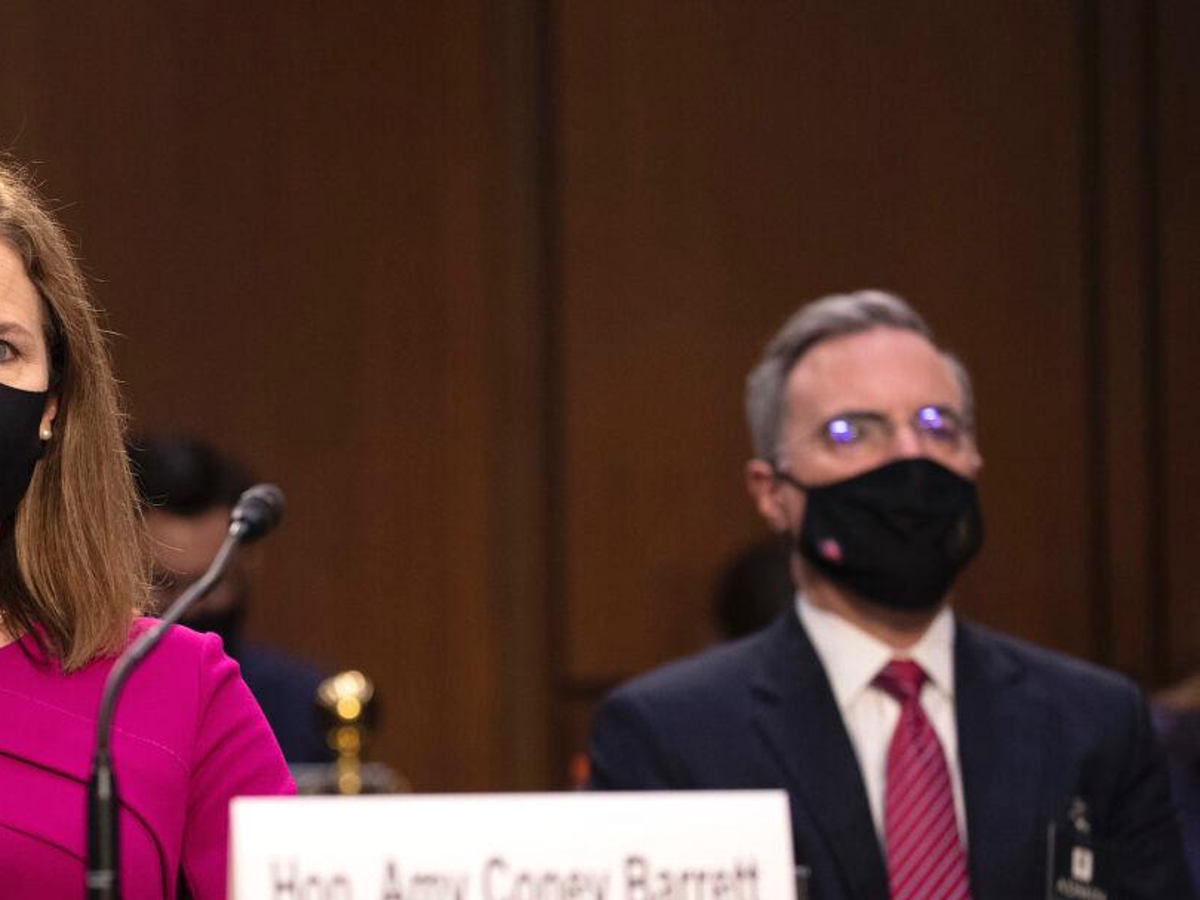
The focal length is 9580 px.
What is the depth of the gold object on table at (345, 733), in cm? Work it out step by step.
Endpoints: (346, 670), (346, 795)
Physical size ~ 11.5 cm
Apparent size = 795 - 670 = 125 px
Distance = focal length * physical size / apparent size = 9580 * 11.5 / 125 = 881.4 cm
